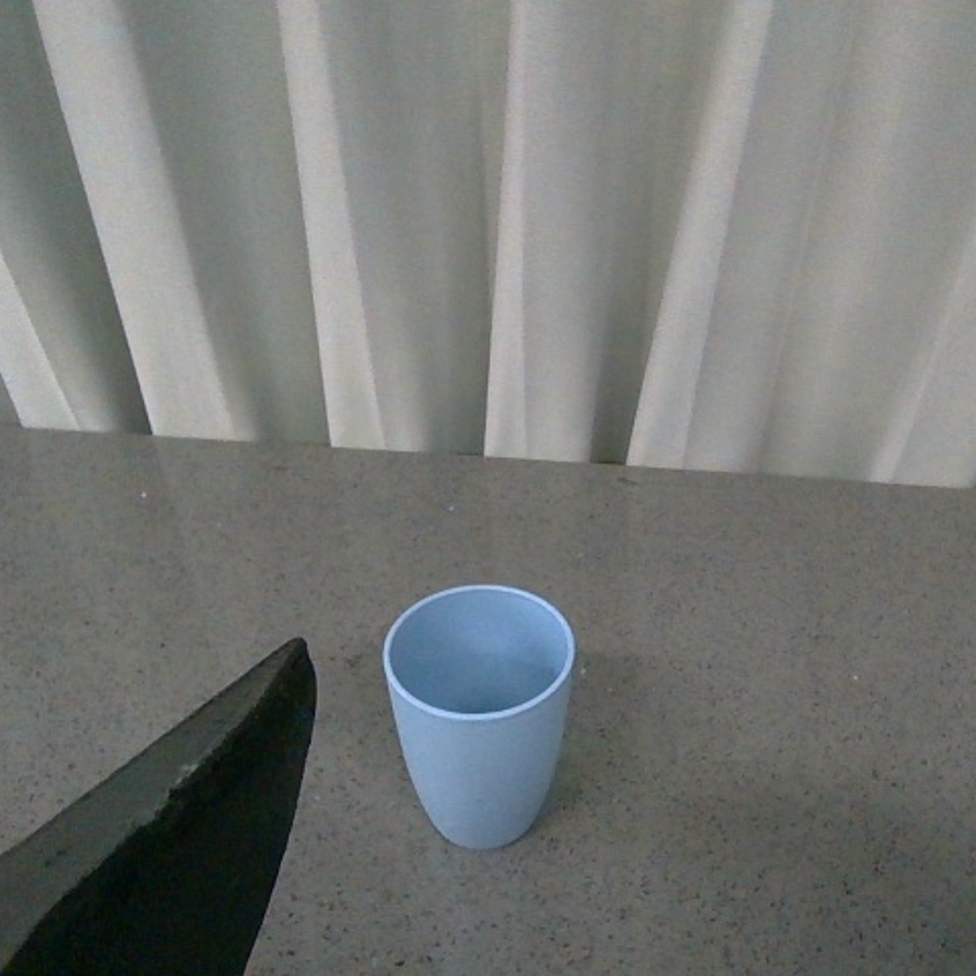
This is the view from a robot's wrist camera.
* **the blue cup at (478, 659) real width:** 67 millimeters
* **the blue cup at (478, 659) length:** 117 millimeters
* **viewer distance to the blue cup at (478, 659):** 386 millimeters
